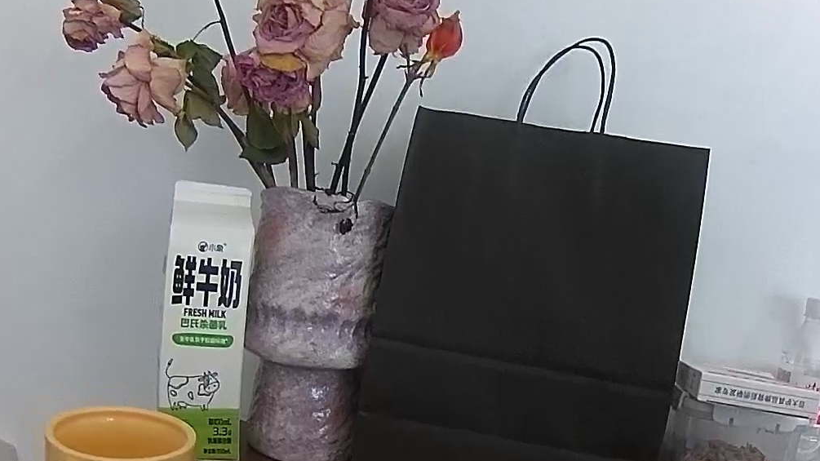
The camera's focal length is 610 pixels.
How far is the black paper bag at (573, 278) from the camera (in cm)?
49.8
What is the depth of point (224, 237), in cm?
45.7
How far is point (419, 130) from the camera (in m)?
0.496
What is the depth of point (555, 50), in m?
0.578
